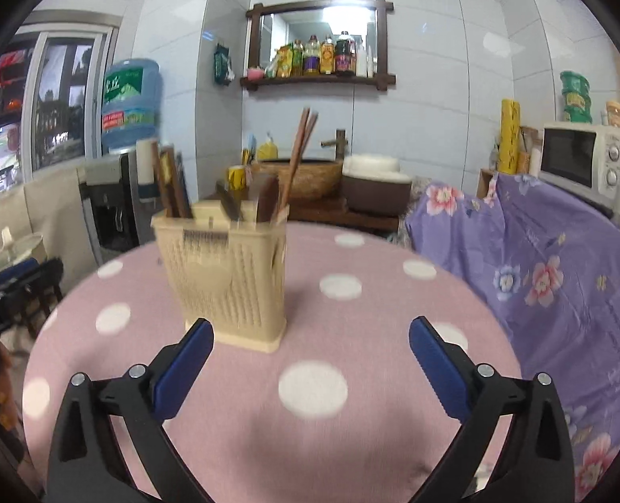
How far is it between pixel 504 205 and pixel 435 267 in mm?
637

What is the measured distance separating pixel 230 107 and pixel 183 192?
3.359 ft

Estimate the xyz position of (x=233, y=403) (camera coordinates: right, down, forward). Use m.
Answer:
(-0.076, 0.152, 0.201)

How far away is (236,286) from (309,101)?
1135 mm

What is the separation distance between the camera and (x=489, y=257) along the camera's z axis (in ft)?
2.223

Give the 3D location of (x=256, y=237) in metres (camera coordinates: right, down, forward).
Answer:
(-0.046, -0.012, 0.205)

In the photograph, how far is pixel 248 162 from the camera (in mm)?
1175

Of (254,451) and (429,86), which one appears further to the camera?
(429,86)

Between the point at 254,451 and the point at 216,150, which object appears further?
the point at 216,150

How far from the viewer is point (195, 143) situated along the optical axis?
855 mm

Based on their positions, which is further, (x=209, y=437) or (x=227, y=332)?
(x=227, y=332)

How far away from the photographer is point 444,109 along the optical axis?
0.915 meters

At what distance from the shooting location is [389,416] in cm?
19.0

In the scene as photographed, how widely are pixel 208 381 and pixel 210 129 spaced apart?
3.411 ft

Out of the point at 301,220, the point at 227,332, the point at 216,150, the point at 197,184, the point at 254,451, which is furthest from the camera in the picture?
the point at 216,150

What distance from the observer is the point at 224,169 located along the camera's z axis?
1103 millimetres

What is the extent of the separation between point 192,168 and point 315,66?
730 millimetres

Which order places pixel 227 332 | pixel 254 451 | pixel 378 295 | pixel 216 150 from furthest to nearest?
pixel 216 150, pixel 378 295, pixel 227 332, pixel 254 451

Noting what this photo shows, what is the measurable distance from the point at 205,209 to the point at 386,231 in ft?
2.088

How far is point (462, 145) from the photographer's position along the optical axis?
0.968 meters

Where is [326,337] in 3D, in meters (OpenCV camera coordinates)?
(0.021, 0.109, 0.297)

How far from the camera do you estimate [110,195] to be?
2.339ft

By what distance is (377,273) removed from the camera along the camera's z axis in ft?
1.450
